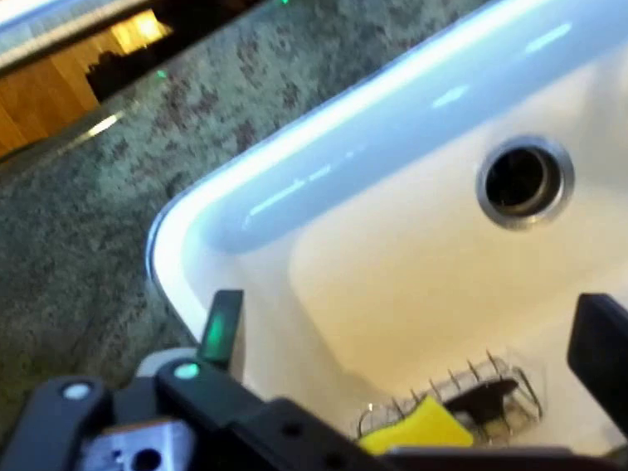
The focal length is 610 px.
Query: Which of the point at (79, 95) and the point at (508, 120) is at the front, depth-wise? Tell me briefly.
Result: The point at (508, 120) is the nearer one.
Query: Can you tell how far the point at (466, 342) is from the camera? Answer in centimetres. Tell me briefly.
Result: Roughly 74.6 centimetres.
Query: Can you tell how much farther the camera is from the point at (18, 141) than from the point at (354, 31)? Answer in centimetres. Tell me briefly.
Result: It's 93.9 centimetres deeper.
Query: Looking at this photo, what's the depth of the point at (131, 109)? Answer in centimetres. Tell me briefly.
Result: About 47.7 centimetres.
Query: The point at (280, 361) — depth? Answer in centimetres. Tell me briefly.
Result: Roughly 67.5 centimetres from the viewpoint.
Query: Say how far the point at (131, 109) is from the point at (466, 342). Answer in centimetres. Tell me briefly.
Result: Approximately 48.3 centimetres.
